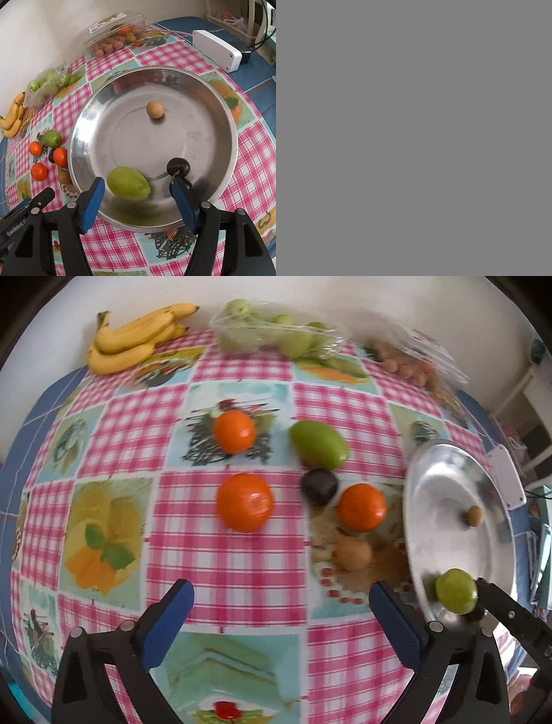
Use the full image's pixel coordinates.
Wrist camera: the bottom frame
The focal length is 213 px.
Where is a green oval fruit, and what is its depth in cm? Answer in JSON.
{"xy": [318, 444], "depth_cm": 15.7}
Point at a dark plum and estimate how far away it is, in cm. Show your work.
Location: (318, 486)
Edge pixels: (309, 471), (330, 501)
Size in pixels = sqrt((330 - 309)^2 + (501 - 471)^2) = 37 px
True size ≈ 2.8 cm
Distance from the camera = focal length * true size / size in pixels = 213 * 2.8 / 37 = 16.1 cm
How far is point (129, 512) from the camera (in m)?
0.153
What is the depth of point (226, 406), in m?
0.196
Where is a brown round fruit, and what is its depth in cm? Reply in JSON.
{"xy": [353, 553], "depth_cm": 14.0}
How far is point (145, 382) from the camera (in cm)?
20.2
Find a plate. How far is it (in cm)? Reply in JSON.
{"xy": [444, 490], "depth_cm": 19.6}
